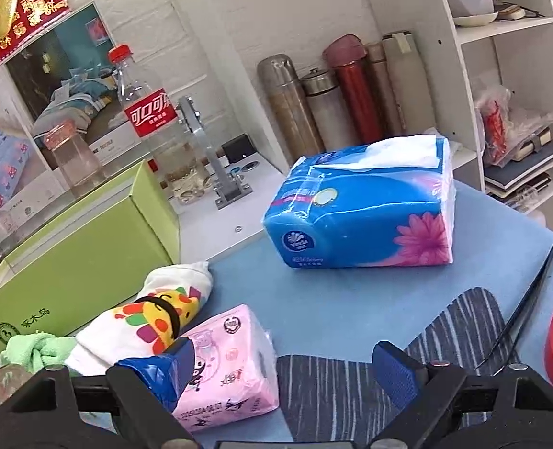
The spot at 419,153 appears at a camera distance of 23.1 centimeters.
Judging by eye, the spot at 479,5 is 47.3 centimeters from the camera.
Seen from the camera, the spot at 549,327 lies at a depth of 14.3 centimeters.
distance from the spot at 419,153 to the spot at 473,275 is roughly 9.1 centimeters
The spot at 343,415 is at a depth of 17.3 centimeters.
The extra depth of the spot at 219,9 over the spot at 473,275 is 31.6 centimeters.
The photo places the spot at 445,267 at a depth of 23.0 centimeters.
